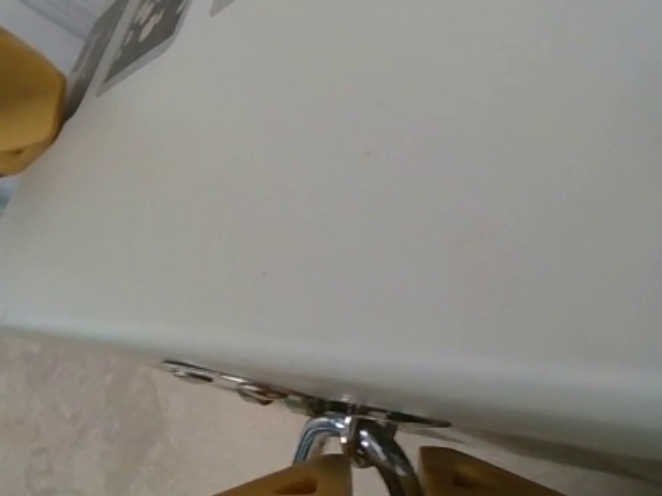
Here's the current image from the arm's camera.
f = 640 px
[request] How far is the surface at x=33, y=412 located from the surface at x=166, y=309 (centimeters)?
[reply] 33.7 centimeters
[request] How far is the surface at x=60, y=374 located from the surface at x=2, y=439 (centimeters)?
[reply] 7.0 centimeters
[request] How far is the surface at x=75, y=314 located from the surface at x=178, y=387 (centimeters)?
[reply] 15.8 centimeters
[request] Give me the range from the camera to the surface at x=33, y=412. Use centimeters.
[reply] 36.3 centimeters
